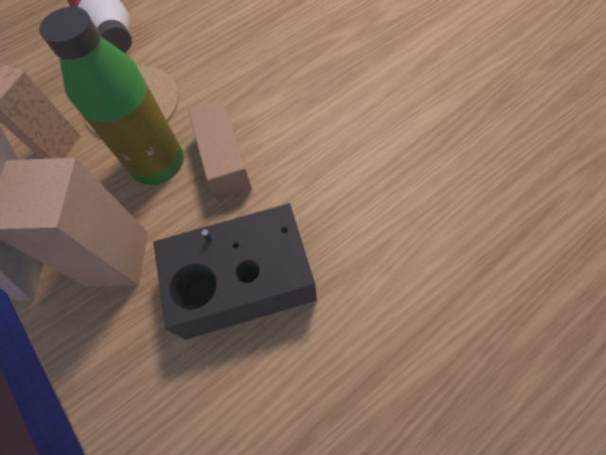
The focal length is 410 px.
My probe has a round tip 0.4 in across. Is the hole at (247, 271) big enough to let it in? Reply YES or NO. YES
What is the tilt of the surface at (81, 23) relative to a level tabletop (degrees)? 1
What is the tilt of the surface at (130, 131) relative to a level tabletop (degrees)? 90
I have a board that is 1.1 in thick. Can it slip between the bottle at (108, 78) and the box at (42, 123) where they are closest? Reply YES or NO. YES
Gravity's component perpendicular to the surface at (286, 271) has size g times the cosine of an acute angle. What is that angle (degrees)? 0
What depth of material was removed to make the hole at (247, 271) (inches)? 1.2
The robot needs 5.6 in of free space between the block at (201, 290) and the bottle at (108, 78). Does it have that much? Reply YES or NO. NO
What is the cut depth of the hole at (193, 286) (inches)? 1.3
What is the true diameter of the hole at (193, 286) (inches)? 1.3
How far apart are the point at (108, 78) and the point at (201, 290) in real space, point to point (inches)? 6.2
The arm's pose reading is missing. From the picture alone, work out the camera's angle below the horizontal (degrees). 65
